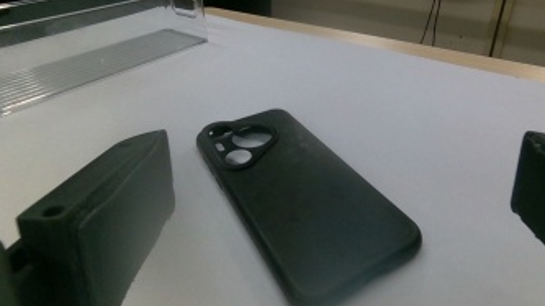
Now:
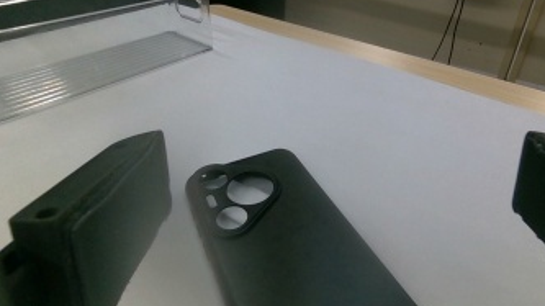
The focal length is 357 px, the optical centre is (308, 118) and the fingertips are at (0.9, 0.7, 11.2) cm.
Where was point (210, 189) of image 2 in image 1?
[218, 139]
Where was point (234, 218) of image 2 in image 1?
[240, 156]
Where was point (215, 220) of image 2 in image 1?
[224, 158]
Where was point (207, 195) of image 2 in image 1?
[215, 143]
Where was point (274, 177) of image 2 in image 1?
[272, 128]
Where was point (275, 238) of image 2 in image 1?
[276, 171]
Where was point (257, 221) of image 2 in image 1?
[260, 158]
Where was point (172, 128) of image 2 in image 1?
[177, 108]
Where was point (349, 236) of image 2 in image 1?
[342, 168]
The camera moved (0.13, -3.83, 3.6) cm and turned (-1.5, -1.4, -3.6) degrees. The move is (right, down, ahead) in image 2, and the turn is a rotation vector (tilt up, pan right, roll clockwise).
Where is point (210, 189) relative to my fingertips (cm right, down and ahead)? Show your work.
Same point in image 1: (218, 139)
Lens distortion: small
Without the rotation = (218, 139) rotated by (1.5, 1.4, 3.6) degrees = (226, 124)
Shift in y = 124 - 189 = -65 px
Pixels from centre = 124 - 118 = 6 px
Depth = (focal length × move down - pixels from centre × move ahead) / shift = (357 × (-3.83) - 6 × 3.6) / (-65) = (-1367.31 - 21.6) / (-65) = -1388.91 / (-65) = 21.4 cm
Right of the camera = (x - centre x) × depth / focal length = (210 - 308) × 21.4 / 357 = -5.9 cm
Down from the camera = (y - centre y) × depth / focal length = (189 - 118) × 21.4 / 357 = 4.3 cm
Offset = (right, down, depth) - fingertips = (-5.9, 4.3, 21.4) - (0.9, 0.7, 11.2) = (-6.8, 3.6, 10.2) cm
Between the fingers? no
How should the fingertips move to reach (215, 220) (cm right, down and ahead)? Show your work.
Same point in image 1: (224, 158)
Lens distortion: small
Without the rotation = (224, 158) rotated by (1.5, 1.4, 3.6) degrees = (231, 143)
Shift in y = 143 - 220 = -77 px
Pixels from centre = 143 - 118 = 25 px
Depth = (focal length × move down - pixels from centre × move ahead) / shift = (357 × (-3.83) - 25 × 3.6) / (-77) = (-1367.31 - 90) / (-77) = -1457.31 / (-77) = 18.9 cm
Right of the camera = (x - centre x) × depth / focal length = (215 - 308) × 18.9 / 357 = -4.9 cm
Down from the camera = (y - centre y) × depth / focal length = (220 - 118) × 18.9 / 357 = 5.4 cm
Offset = (right, down, depth) - fingertips = (-4.9, 5.4, 18.9) - (0.9, 0.7, 11.2) = (-5.8, 4.7, 7.7) cm
Between the fingers? no
